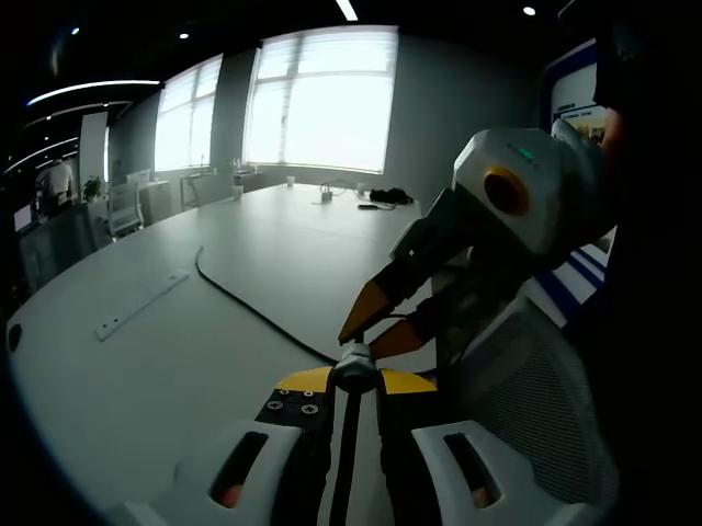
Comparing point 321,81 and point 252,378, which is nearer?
point 252,378

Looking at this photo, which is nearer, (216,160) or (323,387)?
(323,387)

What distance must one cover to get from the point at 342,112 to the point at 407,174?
38.65 inches

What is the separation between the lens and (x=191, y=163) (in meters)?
2.860

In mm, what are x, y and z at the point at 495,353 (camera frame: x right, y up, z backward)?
(189, -118, -257)

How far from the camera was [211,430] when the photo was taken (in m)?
0.186

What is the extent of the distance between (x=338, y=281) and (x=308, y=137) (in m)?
2.366

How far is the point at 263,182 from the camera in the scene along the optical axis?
264.0 cm

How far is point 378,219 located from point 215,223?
2.463 feet

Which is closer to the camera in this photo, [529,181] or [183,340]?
[529,181]

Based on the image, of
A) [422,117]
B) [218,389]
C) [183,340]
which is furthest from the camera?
[422,117]

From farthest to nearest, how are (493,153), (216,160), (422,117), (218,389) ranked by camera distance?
1. (216,160)
2. (422,117)
3. (218,389)
4. (493,153)

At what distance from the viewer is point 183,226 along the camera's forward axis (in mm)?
781

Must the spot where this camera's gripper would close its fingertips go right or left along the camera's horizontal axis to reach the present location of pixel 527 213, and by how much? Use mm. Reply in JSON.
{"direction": "right", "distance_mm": 81}

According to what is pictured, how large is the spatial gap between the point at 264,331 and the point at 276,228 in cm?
55.3

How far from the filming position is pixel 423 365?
332 millimetres

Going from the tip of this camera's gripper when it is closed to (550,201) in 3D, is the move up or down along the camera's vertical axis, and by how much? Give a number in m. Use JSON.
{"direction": "up", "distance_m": 0.088}

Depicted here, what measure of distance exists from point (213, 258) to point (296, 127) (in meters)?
2.356

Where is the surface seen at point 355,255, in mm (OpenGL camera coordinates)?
(2, 30, -688)

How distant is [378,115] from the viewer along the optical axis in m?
2.003

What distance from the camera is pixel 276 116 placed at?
2.299 meters

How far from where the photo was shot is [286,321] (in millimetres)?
396

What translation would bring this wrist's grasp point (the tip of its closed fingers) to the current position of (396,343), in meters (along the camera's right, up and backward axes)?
(0.022, 0.010, -0.024)

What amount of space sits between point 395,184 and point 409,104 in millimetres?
849

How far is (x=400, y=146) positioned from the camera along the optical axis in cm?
201.9

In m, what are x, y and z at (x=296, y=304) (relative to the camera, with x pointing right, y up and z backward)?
(-0.115, -0.075, -0.446)

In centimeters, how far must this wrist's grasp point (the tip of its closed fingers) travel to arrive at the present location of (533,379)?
22.3
